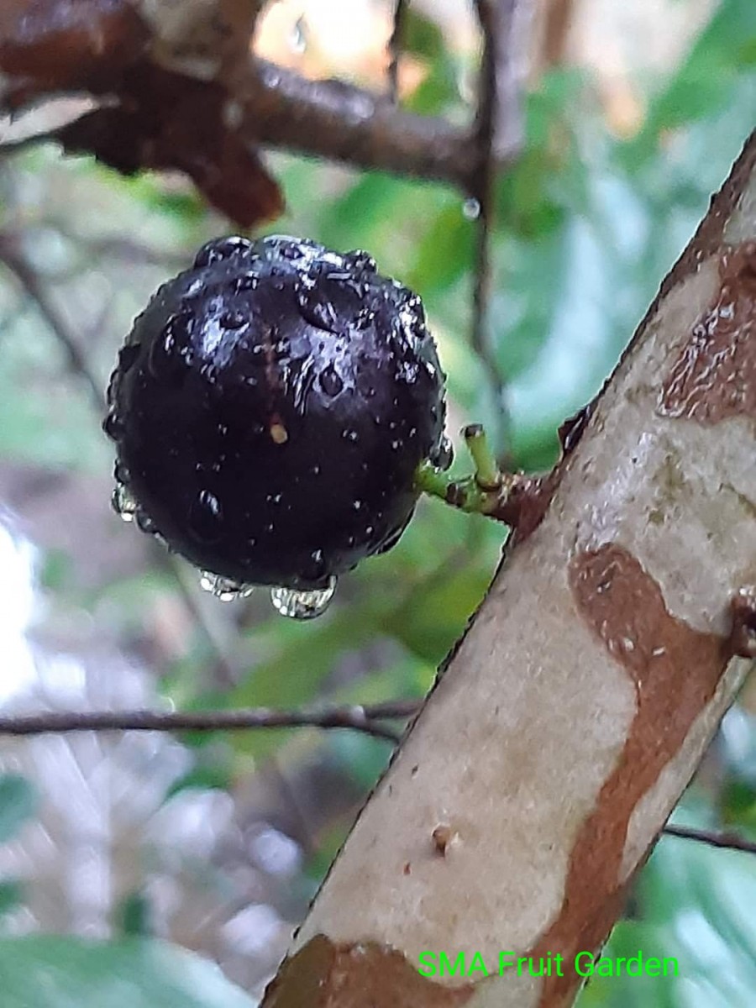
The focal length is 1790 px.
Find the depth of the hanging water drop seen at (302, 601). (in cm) Around 13.4 cm
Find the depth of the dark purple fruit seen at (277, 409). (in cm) Around 11.6 cm
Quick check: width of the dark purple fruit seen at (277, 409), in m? Around 0.023 m
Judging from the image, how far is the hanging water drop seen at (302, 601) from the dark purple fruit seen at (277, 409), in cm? Around 2.3 cm
